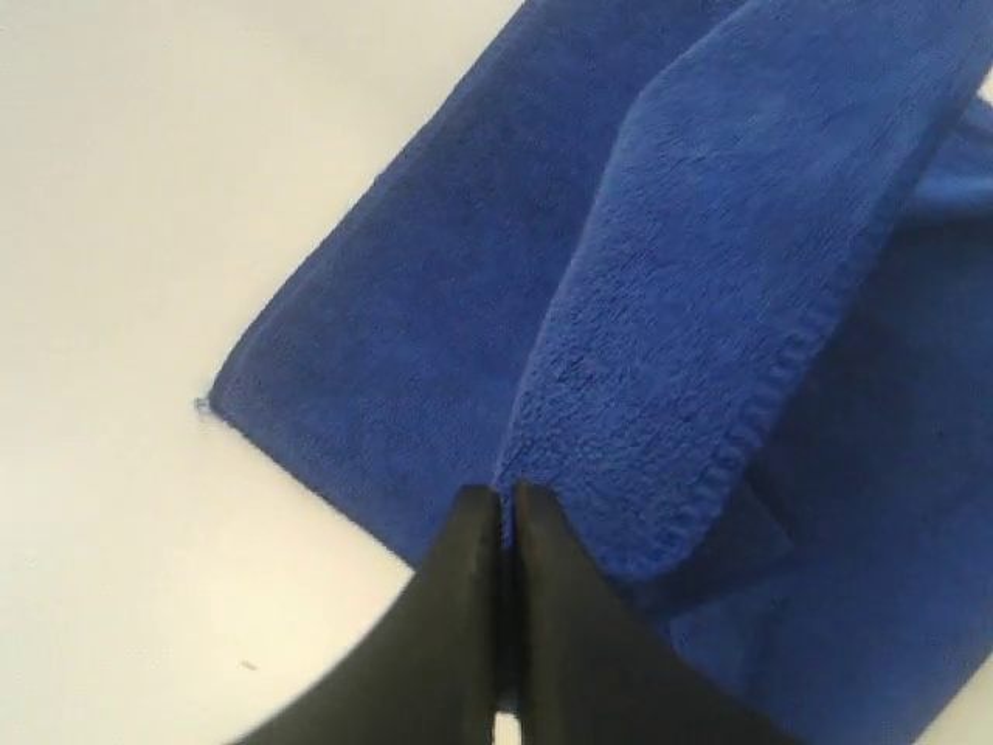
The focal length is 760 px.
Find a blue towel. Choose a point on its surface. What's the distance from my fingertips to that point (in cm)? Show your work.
Where the fingertips would meet: pixel (504, 541), depth ≈ 12.0 cm
Blue towel: pixel (560, 208), depth ≈ 29.9 cm
Ahead = object depth - fingertip depth = 29.9 - 12.0 = 17.9 cm
Right of the fingertips ≈ 2.5 cm
Down from the fingertips ≈ -8.3 cm
Straight-line distance = sqrt(ahead^2 + right^2 + down^2) = sqrt(17.9^2 + 2.5^2 + (-8.3)^2) = 19.9 cm
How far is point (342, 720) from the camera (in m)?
0.061
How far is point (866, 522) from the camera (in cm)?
28.7
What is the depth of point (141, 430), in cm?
31.6
